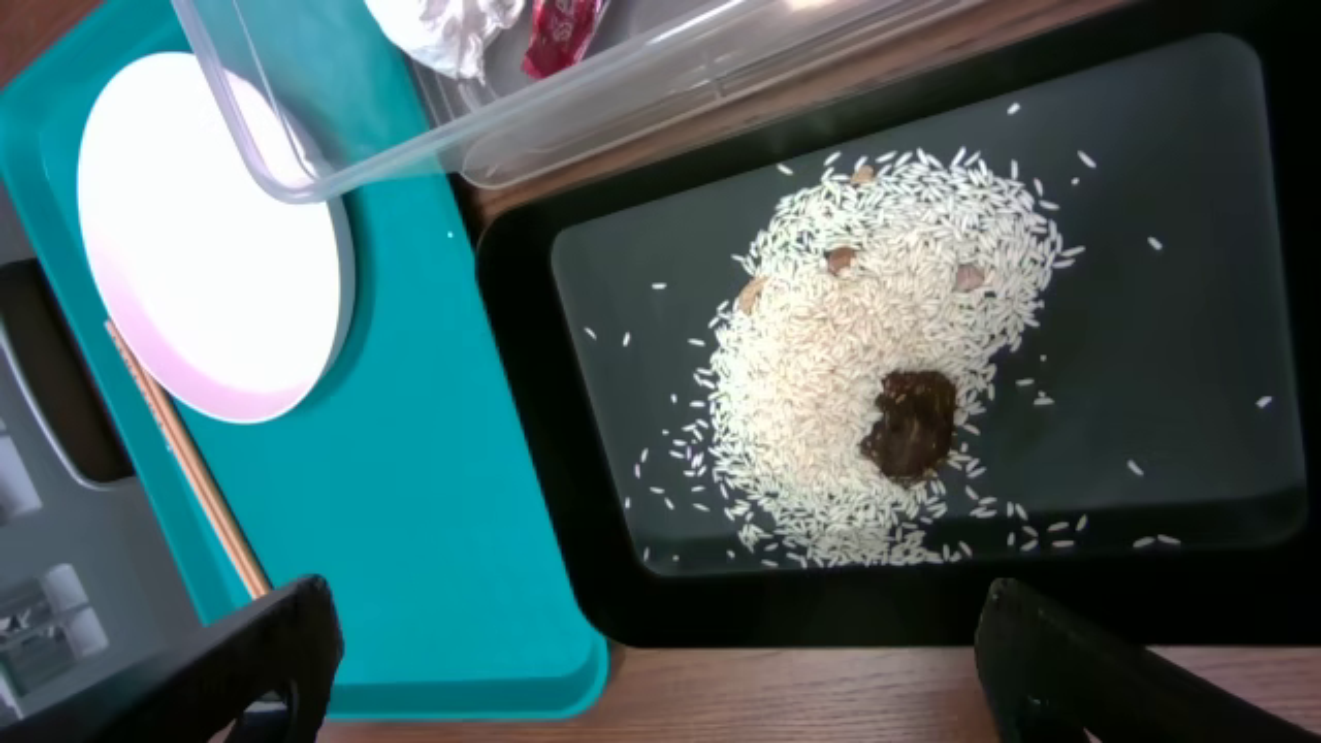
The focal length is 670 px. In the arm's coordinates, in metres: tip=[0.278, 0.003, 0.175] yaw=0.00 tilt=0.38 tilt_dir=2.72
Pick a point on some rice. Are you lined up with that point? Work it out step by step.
Rice: pixel (826, 372)
Where the gripper would land: (819, 339)
Offset right in the picture ≈ 0.003 m
Offset up in the picture ≈ -0.013 m
Picture right, in the arm's axes = (cos(yaw), sin(yaw)) = (cos(0.00), sin(0.00)) = (1.000, 0.000)
Picture up, in the arm's axes = (-sin(yaw), cos(yaw)) = (0.000, 1.000)
Move = offset right × picture right + offset up × picture up = 0.003 × (1.000, 0.000) + (-0.013) × (0.000, 1.000) = (0.003, -0.013) m
Target = tip + move = (0.278, 0.003) + (0.003, -0.013) = (0.281, -0.010) m
Length of the move = √(0.003² + (-0.013)²) = 0.013 m
Lined up (within 0.02 m)? 0.013 < 0.02, so yes
